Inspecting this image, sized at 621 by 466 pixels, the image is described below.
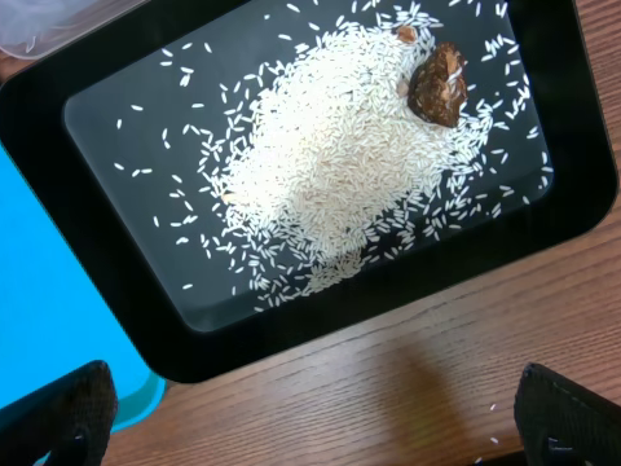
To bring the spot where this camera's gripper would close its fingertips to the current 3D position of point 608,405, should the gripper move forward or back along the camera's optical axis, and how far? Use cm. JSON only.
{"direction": "back", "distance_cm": 2.4}

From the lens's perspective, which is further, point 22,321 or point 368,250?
point 22,321

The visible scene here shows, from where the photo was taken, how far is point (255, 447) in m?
0.31

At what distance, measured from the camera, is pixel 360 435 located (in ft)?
0.99

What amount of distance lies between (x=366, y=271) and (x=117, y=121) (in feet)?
0.56

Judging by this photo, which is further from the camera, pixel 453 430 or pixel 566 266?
pixel 453 430

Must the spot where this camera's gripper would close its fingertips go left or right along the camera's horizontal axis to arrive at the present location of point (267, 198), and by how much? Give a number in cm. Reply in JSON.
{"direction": "left", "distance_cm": 2.6}

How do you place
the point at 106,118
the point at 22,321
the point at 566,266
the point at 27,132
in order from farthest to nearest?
1. the point at 22,321
2. the point at 566,266
3. the point at 106,118
4. the point at 27,132

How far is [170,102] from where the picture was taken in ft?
0.77

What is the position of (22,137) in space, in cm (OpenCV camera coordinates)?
(-14.7, -4.9, 21.4)

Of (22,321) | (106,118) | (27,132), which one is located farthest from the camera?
(22,321)

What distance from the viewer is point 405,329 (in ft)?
0.90

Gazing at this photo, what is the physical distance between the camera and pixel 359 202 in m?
0.25

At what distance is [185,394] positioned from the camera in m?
0.30

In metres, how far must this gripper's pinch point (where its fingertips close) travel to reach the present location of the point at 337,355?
0.20

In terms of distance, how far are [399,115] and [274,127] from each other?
0.227 feet

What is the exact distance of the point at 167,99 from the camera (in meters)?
0.23

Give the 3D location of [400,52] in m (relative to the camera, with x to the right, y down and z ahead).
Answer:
(0.048, -0.096, 0.221)

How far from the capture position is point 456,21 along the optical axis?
0.22 meters

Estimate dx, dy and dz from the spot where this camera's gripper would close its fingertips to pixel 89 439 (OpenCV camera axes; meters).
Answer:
(-0.046, 0.008, -0.009)

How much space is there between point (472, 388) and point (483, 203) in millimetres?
132

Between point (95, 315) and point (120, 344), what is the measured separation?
26mm

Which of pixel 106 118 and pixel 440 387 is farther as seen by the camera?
pixel 440 387

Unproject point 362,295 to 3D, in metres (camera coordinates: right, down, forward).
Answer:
(0.031, 0.037, 0.250)

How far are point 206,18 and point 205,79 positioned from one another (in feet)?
0.10

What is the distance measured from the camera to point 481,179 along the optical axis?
242 mm

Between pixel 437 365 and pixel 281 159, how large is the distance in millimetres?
172
